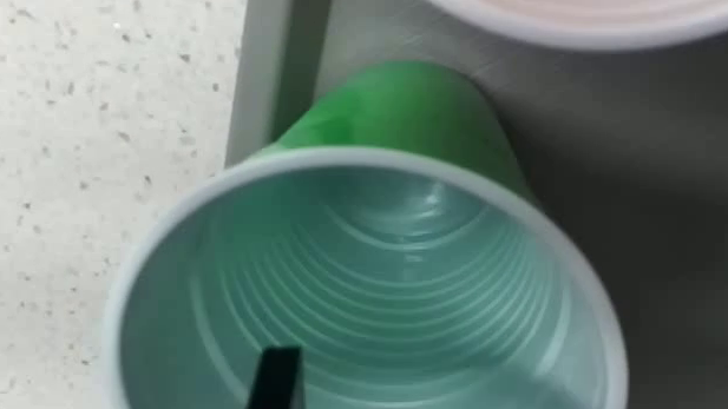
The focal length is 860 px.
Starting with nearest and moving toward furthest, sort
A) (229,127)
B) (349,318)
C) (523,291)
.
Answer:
1. (523,291)
2. (349,318)
3. (229,127)

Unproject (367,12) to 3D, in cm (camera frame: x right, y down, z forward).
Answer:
(0.1, -5.2, 24.1)

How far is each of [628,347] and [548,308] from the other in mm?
114

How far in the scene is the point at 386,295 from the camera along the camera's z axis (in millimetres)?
233

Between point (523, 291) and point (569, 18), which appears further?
point (523, 291)

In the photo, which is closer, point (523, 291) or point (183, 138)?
point (523, 291)

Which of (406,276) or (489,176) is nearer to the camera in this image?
(489,176)

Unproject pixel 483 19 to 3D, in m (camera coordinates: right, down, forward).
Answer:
(0.016, -0.025, 0.120)

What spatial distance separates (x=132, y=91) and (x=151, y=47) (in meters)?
0.015

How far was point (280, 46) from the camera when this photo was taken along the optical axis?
23.3 cm

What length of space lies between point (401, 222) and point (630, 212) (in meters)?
0.069

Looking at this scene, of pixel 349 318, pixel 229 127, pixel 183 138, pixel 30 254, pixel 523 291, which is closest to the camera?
pixel 523 291

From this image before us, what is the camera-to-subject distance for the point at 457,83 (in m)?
0.230

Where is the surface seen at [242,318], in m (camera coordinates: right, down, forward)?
(-0.028, 0.027, 0.199)

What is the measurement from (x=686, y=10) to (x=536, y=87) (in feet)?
0.416

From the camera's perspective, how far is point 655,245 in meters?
0.262

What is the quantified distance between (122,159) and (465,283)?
4.56 inches

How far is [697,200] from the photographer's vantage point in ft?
0.836

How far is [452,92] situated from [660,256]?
9.6 cm

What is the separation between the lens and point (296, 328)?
214 millimetres

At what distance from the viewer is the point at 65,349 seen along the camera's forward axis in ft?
0.996

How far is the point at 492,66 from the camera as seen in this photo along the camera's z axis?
24.4cm

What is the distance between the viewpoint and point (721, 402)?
0.284 m
